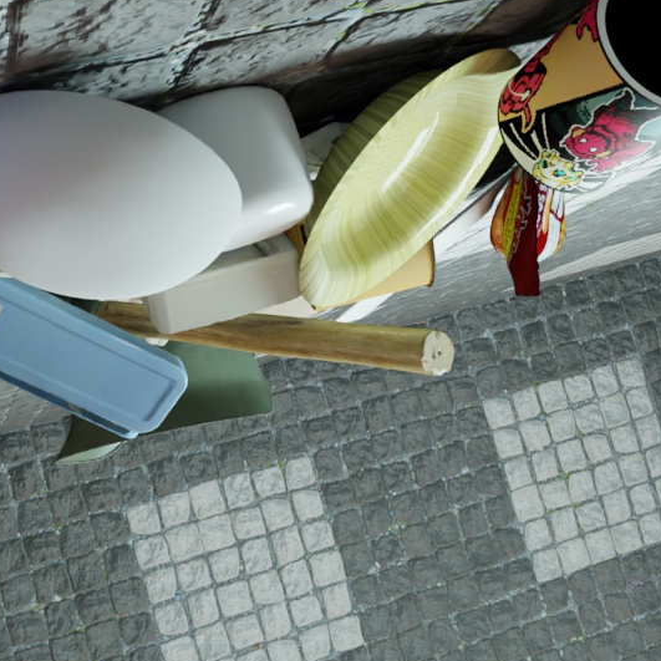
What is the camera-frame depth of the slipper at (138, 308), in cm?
91.9
